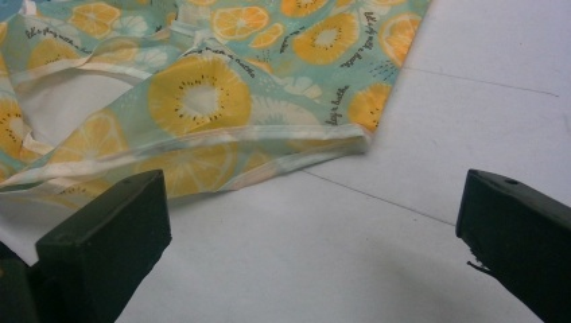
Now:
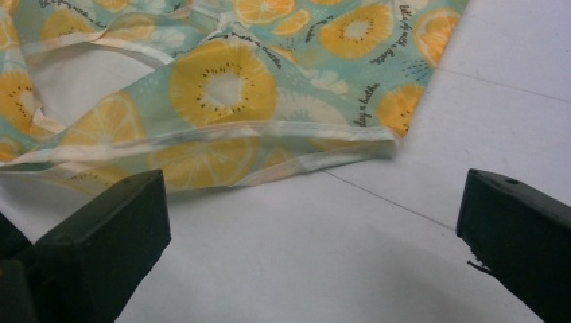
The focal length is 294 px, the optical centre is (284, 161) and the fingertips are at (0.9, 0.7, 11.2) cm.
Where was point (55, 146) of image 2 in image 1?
[44, 164]
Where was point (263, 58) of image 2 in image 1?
[236, 69]
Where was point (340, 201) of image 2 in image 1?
[318, 197]
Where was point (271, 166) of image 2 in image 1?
[251, 169]
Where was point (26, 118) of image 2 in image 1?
[16, 143]
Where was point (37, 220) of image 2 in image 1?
[29, 239]
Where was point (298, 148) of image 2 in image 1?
[276, 151]
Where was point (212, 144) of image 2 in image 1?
[193, 152]
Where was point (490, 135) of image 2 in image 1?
[455, 125]
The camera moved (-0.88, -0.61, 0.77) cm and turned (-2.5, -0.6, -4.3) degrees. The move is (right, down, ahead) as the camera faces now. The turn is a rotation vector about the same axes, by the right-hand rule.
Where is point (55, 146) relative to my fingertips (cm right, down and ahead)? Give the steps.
Same point in image 1: (44, 164)
Lens distortion: small
Corrected for the turn = (44, 164) rotated by (2.5, 0.6, 4.3) degrees = (50, 133)
Disparity in y = 133 − 146 = -13 px
Pixels from centre = 133 − 161 = -28 px
Depth = (focal length × move down − pixels from centre × move ahead) / disparity = (294 × (-0.61) − (-28) × 0.77) / (-13) = (-179.34 − (-21.56)) / (-13) = -157.78 / (-13) = 12.1 cm
Right of the camera = (x − centre x) × depth / focal length = (55 − 284) × 12.1 / 294 = -9.4 cm
Down from the camera = (y − centre y) × depth / focal length = (146 − 161) × 12.1 / 294 = -0.6 cm
From the fingertips = (right, down, depth) − fingertips = (-9.4, -0.6, 12.1) − (0.9, 0.7, 11.2) = (-10.3, -1.3, 0.9) cm
Between the fingers? no
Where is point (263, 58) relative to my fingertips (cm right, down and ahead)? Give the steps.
Same point in image 1: (236, 69)
Lens distortion: small
Corrected for the turn = (236, 69) rotated by (2.5, 0.6, 4.3) degrees = (246, 52)
Disparity in x = 246 − 263 = -17 px
Pixels from centre = 246 − 284 = -38 px
Depth = (focal length × move right − pixels from centre × move ahead) / disparity = (294 × (-0.88) − (-38) × 0.77) / (-17) = (-258.72 − (-29.26)) / (-17) = -229.46 / (-17) = 13.5 cm
Right of the camera = (x − centre x) × depth / focal length = (263 − 284) × 13.5 / 294 = -1.0 cm
Down from the camera = (y − centre y) × depth / focal length = (58 − 161) × 13.5 / 294 = -4.7 cm
From the fingertips = (right, down, depth) − fingertips = (-1.0, -4.7, 13.5) − (0.9, 0.7, 11.2) = (-1.9, -5.4, 2.3) cm
Between the fingers? no
